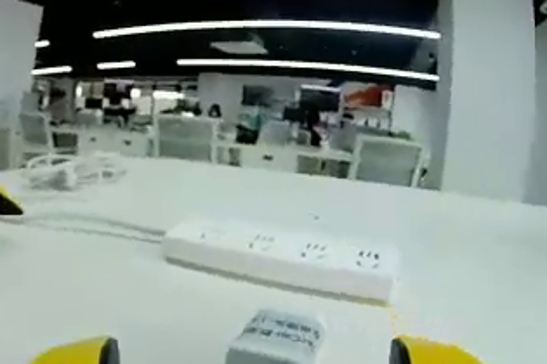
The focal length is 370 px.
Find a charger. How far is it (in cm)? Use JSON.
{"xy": [275, 361], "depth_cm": 13.7}
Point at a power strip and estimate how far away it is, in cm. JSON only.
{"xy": [278, 259], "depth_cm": 29.7}
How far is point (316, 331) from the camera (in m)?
0.160
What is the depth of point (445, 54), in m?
2.886
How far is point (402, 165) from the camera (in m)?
2.042
